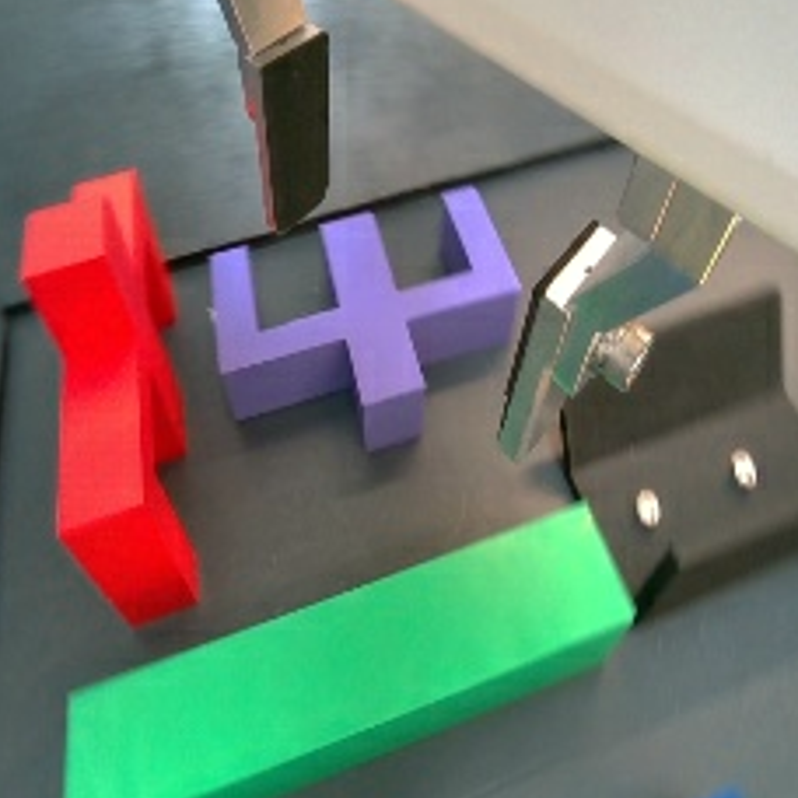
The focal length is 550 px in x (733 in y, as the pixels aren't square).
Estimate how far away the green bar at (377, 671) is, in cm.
18.5
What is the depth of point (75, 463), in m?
0.199
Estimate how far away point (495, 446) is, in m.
0.274
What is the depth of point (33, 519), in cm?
26.5
